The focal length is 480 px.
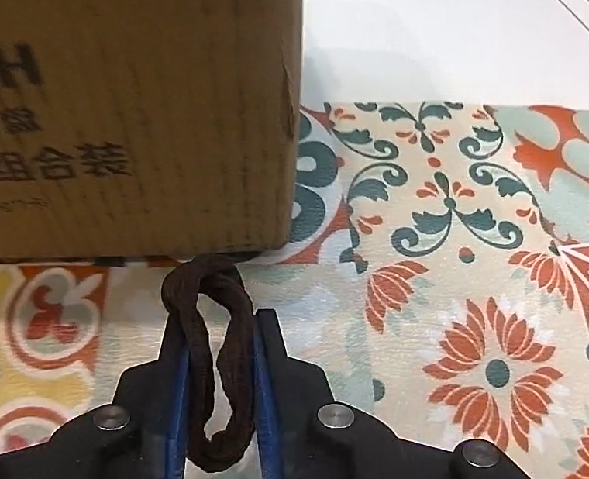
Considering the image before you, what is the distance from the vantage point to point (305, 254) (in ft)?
0.583

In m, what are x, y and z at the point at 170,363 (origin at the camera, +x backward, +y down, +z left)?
(-0.096, 0.026, 0.025)

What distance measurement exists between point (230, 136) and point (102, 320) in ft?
0.272

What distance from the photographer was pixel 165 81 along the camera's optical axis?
0.104 meters

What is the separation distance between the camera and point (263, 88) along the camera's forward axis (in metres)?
0.110

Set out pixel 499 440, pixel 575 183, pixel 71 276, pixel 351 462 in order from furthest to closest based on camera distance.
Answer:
pixel 575 183 → pixel 71 276 → pixel 499 440 → pixel 351 462

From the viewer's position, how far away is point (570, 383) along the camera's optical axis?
0.150 metres

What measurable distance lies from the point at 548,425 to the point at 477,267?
67 mm

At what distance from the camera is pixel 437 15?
29.3 centimetres

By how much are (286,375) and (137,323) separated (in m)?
0.080

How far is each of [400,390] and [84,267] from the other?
0.121 metres

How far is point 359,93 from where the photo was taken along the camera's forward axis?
0.771 ft

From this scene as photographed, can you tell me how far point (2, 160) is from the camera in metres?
0.118

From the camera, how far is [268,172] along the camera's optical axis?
13.5 cm

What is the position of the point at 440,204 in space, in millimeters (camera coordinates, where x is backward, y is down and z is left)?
(-195, -14, -62)

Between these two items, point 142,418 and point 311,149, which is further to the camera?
point 311,149

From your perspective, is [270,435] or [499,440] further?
[499,440]

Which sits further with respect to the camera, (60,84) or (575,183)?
(575,183)

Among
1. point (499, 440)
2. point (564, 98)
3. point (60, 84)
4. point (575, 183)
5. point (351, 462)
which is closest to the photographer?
point (351, 462)

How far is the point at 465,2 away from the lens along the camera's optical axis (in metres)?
0.310

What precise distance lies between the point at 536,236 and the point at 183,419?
0.165m

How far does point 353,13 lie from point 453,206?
0.163 metres

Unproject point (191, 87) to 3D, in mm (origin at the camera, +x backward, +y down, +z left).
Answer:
(-107, -36, 24)
